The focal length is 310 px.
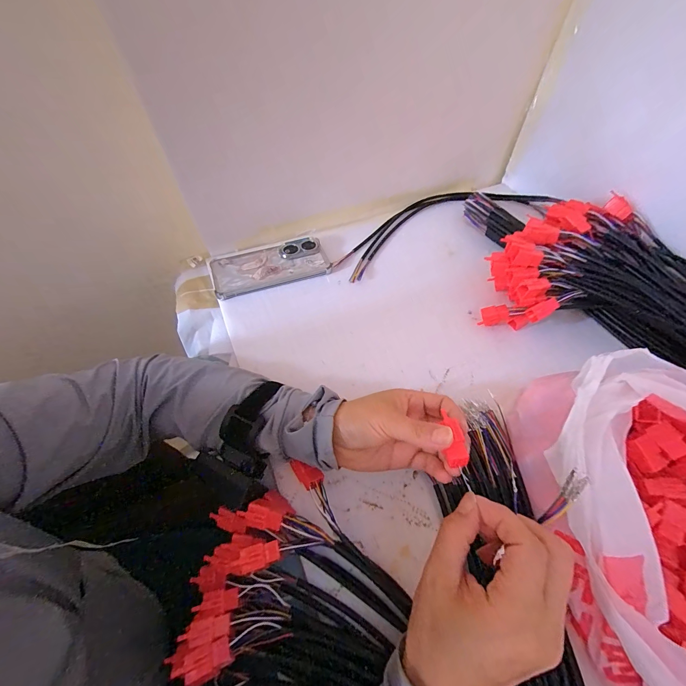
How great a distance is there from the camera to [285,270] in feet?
1.467

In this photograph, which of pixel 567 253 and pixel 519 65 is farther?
pixel 519 65

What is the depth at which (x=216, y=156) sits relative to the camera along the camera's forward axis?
0.374m

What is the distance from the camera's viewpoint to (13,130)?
31.8cm

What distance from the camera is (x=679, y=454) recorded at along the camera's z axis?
0.275 metres

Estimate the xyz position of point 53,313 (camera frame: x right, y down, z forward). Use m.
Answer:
(-0.479, -0.049, 0.519)

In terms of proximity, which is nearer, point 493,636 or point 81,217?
point 493,636

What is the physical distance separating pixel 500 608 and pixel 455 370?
0.791ft

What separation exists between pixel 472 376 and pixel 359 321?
0.154 metres

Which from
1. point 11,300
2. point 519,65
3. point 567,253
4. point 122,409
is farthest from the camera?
point 11,300

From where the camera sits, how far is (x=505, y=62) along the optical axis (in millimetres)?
424

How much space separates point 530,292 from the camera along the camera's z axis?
372 mm

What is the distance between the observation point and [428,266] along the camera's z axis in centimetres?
48.3

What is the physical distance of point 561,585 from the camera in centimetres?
17.0

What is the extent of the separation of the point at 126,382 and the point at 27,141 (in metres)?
0.279

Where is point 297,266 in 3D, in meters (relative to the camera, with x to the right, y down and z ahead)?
(-0.066, -0.109, 0.452)

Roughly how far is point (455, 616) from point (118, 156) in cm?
52.1

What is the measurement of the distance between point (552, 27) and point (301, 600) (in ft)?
2.334

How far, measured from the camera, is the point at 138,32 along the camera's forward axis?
0.206 metres

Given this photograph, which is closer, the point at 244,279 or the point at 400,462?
the point at 400,462

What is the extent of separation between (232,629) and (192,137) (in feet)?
1.506

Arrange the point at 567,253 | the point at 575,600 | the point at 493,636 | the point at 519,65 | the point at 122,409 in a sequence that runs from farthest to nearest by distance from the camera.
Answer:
the point at 519,65 > the point at 567,253 > the point at 122,409 > the point at 575,600 > the point at 493,636

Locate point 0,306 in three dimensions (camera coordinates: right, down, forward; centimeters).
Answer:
(-52.3, -5.6, 48.1)
